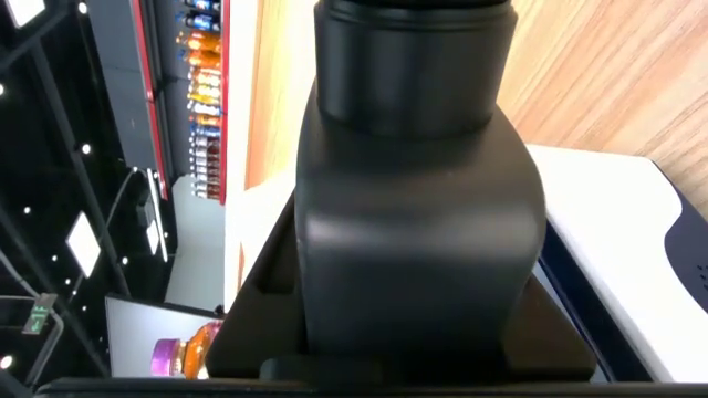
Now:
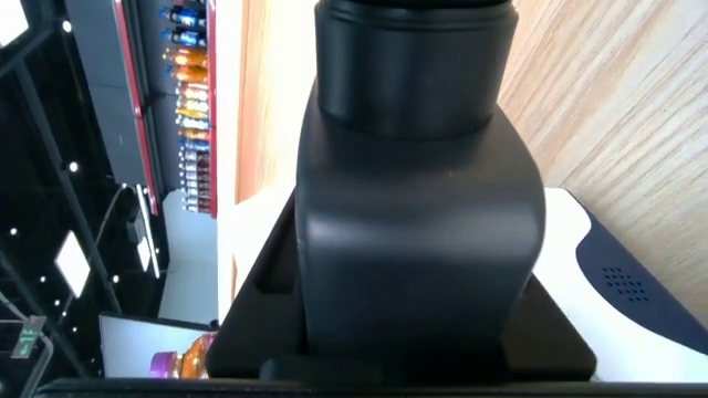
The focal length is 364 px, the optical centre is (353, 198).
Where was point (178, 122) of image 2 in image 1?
[190, 107]
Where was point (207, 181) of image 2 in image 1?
[217, 168]
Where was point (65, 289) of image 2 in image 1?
[76, 268]
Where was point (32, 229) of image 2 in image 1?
[46, 208]
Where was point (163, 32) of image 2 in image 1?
[177, 16]
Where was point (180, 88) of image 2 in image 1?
[193, 73]
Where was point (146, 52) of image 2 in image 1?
[160, 36]
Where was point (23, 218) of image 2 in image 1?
[37, 197]
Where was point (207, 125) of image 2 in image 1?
[218, 111]
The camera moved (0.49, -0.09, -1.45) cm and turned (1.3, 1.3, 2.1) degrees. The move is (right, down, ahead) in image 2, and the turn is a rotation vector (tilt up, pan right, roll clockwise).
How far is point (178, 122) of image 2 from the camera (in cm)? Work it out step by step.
Same point in image 1: (190, 107)
Lens distortion: small
Without the rotation = (190, 107) rotated by (-1.3, -1.3, -2.1) degrees = (178, 121)
Parallax in y = 121 - 122 = -1 px, too small to triangulate
Depth ≈ 195.7 cm
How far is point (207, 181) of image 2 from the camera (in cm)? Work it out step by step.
Same point in image 1: (217, 168)
Lens distortion: small
Without the rotation = (217, 168) rotated by (-1.3, -1.3, -2.1) degrees = (207, 181)
Parallax in x = 207 - 207 = 0 px, too small to triangulate
Depth ≈ 222.1 cm
